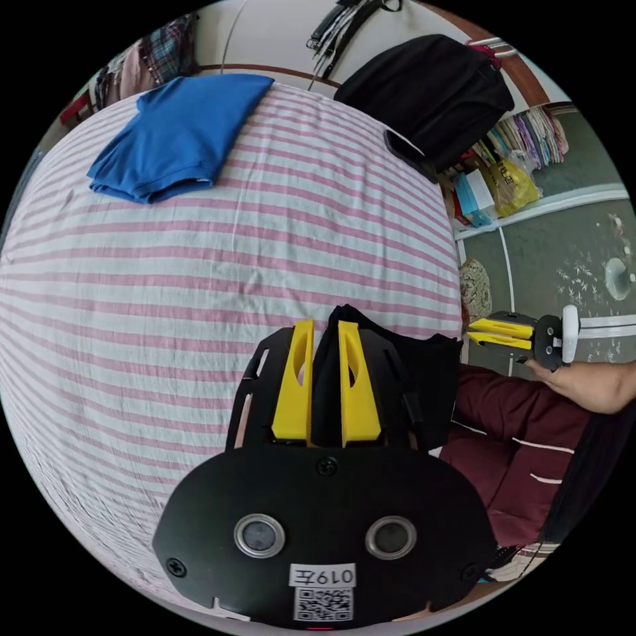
Question: Is the camera closer to pixel column 434, row 238 than to pixel column 252, row 326? Yes or no?
Answer: No

Question: Please report the distance between the lens and pixel column 357, row 433. Report lengths in centimeters.
Answer: Around 6.1 cm

Question: Which of these is closer to the viewer: pixel column 421, row 298 or pixel column 234, row 307?
Answer: Pixel column 234, row 307

Question: Does the gap between the lens and pixel column 248, row 339 exceed 46 cm? Yes or no?
Answer: No

